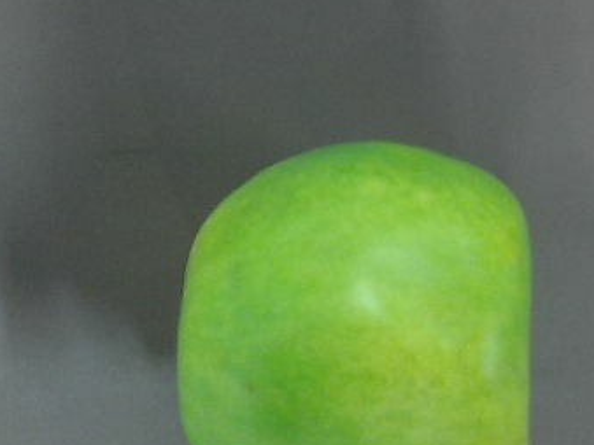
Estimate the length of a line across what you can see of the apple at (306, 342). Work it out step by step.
Physical span ≈ 7.2 cm
Edge pixels: (179, 342), (528, 342)
Apparent span = 528 − 179 = 349 px
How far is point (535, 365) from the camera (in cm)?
21.9
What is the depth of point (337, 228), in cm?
15.4
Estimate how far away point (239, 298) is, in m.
0.154
